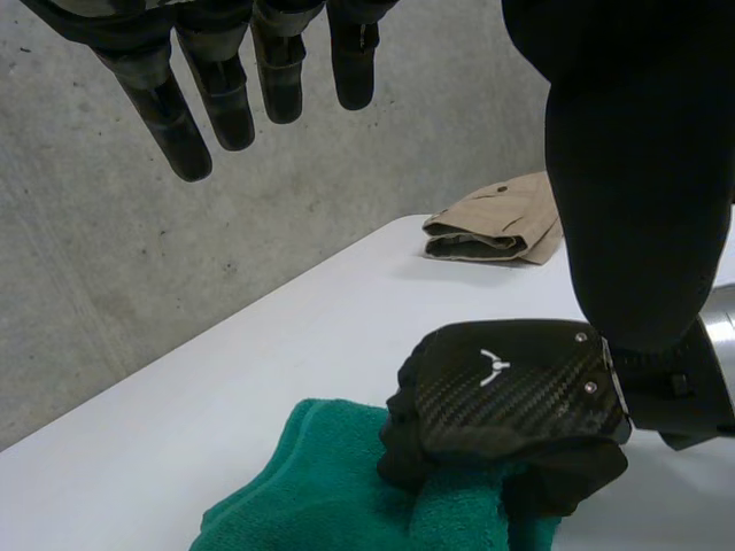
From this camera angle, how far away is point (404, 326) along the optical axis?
549 mm

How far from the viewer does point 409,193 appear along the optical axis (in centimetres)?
105.6

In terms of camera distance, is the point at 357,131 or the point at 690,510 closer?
the point at 690,510

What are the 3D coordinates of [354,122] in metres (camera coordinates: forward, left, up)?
(0.915, 0.029, 0.319)

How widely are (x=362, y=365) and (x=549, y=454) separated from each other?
307mm

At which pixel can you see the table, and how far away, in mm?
(288, 346), 586 mm

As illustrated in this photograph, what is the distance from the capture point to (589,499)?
0.929 ft

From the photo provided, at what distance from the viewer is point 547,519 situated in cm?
22.4

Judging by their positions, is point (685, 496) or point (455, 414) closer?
point (455, 414)

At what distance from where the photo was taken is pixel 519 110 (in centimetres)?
140.7

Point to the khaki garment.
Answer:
(495, 225)

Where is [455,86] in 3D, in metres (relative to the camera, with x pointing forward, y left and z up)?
(1.150, -0.222, 0.494)

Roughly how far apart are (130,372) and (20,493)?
209 mm

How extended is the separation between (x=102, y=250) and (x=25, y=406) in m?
0.216

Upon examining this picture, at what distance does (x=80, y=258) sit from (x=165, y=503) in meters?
0.366

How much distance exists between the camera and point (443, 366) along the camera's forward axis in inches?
9.38

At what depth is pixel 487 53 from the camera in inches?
49.08

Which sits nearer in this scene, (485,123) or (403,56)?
(403,56)

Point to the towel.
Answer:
[306, 488]

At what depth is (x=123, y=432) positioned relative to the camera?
50.5 cm
